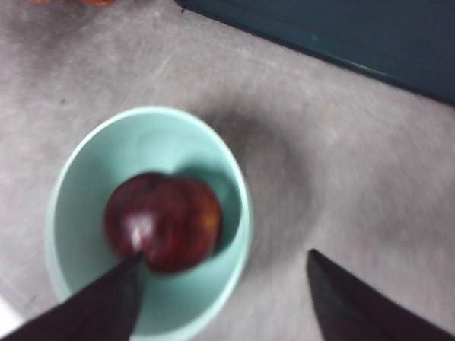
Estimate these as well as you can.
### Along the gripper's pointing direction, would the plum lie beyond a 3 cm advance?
Yes.

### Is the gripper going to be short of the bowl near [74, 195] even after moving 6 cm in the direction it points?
Yes.

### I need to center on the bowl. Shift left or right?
Left.

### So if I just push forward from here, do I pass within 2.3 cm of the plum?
No.

